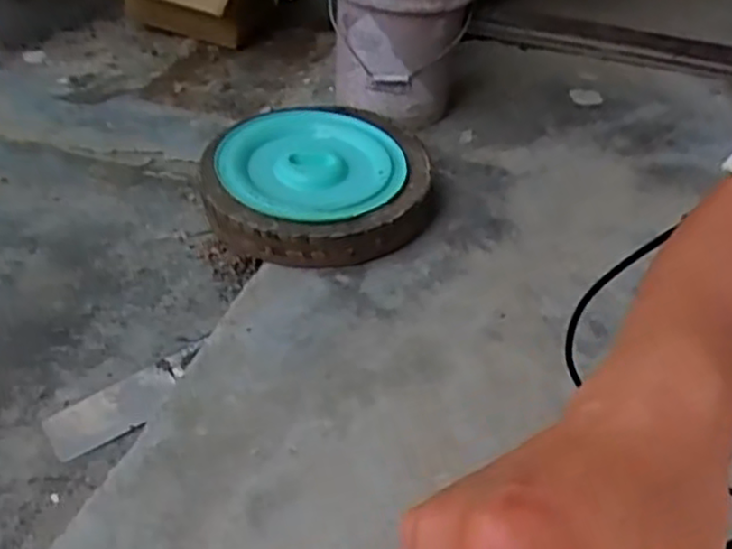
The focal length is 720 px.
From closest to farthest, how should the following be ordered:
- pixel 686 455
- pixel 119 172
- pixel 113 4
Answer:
1. pixel 686 455
2. pixel 119 172
3. pixel 113 4

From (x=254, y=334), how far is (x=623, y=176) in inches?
35.08

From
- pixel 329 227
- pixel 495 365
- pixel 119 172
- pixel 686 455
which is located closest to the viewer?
pixel 686 455

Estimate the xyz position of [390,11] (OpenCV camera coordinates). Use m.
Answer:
(0.051, -0.549, 1.493)

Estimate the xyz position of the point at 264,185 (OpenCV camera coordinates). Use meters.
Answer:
(-0.179, -0.158, 1.267)

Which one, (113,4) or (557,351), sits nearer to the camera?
(557,351)

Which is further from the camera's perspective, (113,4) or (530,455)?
(113,4)

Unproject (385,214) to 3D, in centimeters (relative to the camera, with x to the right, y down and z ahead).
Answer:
(3.5, -10.5, 125.1)

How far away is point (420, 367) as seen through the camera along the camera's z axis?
3.552 feet

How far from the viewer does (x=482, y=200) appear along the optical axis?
1.419 m

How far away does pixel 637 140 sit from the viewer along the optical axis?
5.534 ft

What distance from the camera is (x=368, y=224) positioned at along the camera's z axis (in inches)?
48.34

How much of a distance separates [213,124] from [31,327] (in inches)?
24.08

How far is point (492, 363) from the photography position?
43.24 inches

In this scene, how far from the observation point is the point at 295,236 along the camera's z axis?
1191 mm

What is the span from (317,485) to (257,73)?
46.89 inches

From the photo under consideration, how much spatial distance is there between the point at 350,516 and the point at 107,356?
53.4 cm

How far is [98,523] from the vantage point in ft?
2.758

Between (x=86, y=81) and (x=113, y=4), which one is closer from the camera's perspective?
(x=86, y=81)

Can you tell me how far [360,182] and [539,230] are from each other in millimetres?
364

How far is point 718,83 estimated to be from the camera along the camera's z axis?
1.960m

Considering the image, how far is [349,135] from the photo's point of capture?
55.51 inches

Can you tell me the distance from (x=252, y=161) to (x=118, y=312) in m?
0.360
